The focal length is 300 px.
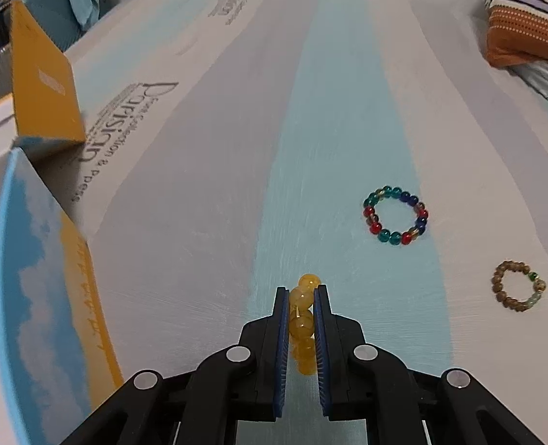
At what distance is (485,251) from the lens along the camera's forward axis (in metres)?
0.223

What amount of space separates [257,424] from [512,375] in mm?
196

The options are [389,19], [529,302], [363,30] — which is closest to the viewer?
[529,302]

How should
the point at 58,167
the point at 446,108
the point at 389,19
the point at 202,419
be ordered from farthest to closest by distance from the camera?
the point at 389,19, the point at 446,108, the point at 58,167, the point at 202,419

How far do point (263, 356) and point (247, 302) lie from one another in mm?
128

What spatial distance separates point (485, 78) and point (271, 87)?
0.500 meters

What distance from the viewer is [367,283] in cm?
21.2

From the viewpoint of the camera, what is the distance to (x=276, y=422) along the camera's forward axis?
15.6 cm

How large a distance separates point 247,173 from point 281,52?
329mm

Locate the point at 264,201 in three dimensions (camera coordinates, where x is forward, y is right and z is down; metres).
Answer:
(0.261, -0.009, -0.018)

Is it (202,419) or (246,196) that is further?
(246,196)

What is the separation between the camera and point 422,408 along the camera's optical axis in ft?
0.186

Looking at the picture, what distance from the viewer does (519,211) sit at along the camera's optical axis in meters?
0.253

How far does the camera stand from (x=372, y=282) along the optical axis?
0.212 metres

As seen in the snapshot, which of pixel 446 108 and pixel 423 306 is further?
pixel 446 108

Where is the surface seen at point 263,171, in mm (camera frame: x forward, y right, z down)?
(285, -11, -49)

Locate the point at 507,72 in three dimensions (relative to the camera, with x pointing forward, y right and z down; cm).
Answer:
(53.9, 61.0, -41.1)

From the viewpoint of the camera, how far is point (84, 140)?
33.3cm

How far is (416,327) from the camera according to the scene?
0.188 m

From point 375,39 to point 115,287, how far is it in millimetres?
654

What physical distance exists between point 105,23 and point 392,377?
3.446ft

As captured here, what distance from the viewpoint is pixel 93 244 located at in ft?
0.771

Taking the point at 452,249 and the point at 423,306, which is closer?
the point at 423,306
